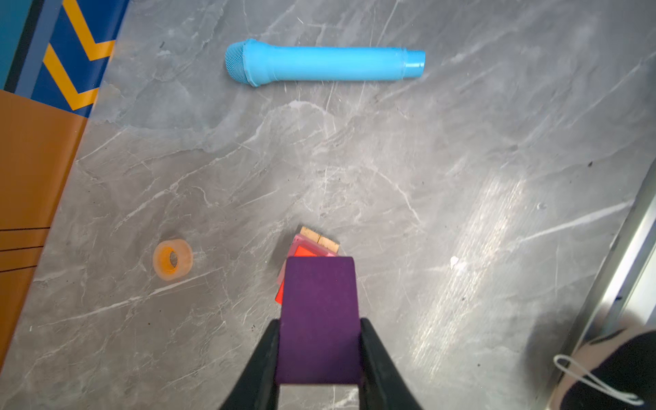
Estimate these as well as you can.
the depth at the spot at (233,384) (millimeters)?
The depth is 311mm.
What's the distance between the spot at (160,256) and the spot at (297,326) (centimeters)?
About 32.3cm.
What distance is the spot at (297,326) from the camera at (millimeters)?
That's 85mm.
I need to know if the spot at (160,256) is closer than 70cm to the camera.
yes
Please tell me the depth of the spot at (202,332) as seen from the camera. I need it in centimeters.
It's 32.3cm away.
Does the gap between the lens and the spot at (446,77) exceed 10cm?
yes
